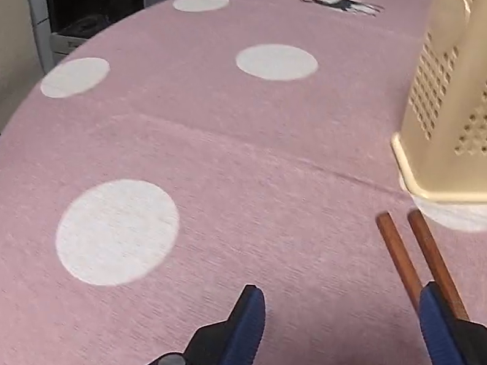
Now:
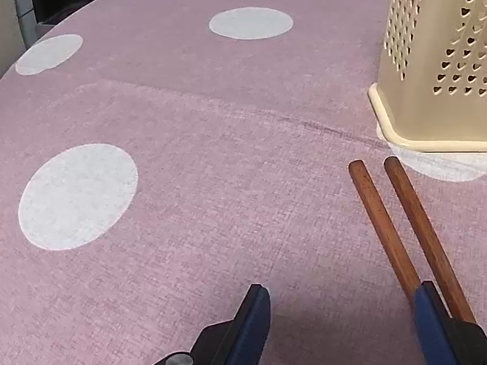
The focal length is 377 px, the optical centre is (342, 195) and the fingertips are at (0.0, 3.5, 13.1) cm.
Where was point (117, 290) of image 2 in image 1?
[166, 327]
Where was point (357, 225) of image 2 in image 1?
[384, 272]
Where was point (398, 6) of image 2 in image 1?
[426, 68]
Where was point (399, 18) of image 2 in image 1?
[427, 80]
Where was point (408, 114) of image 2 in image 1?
[430, 169]
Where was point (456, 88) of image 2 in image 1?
[475, 148]
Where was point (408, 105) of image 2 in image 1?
[431, 162]
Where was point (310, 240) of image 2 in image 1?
[343, 285]
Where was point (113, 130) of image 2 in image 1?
[150, 166]
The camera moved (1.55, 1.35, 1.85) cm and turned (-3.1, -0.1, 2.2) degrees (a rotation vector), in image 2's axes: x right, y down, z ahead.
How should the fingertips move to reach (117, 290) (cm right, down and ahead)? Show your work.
In image 1: (166, 327)
Lens distortion: too large to triangulate
Estimated depth: about 12.4 cm
Right of the camera: about -8.7 cm
Down from the camera: about 3.7 cm
Offset = (right, down, depth) - fingertips = (-8.7, 3.7, 12.4) - (0.0, 3.5, 13.1) = (-8.7, 0.2, -0.7) cm
Between the fingers? no
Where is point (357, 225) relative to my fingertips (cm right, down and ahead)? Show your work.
In image 1: (384, 272)
Lens distortion: small
Corrected for the turn = (384, 272) rotated by (3.1, 0.1, -2.2) degrees = (387, 249)
Shift in x = 387 - 357 = 30 px
Pixels from centre = 387 - 342 = 45 px
Depth = (focal length * move right - pixels from centre * move ahead) / shift = (377 * 1.55 - 45 * 1.85) / 30 = (584.35 - 83.25) / 30 = 501.1 / 30 = 16.7 cm
Right of the camera = (x - centre x) * depth / focal length = (357 - 342) * 16.7 / 377 = 0.7 cm
Down from the camera = (y - centre y) * depth / focal length = (225 - 195) * 16.7 / 377 = 1.3 cm
Offset = (right, down, depth) - fingertips = (0.7, 1.3, 16.7) - (0.0, 3.5, 13.1) = (0.7, -2.2, 3.6) cm
Between the fingers? no
